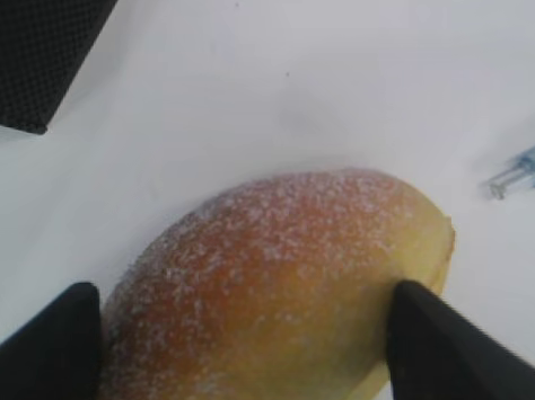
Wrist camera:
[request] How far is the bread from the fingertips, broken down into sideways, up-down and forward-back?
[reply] right 0.0 centimeters; up 0.7 centimeters; back 1.0 centimeters
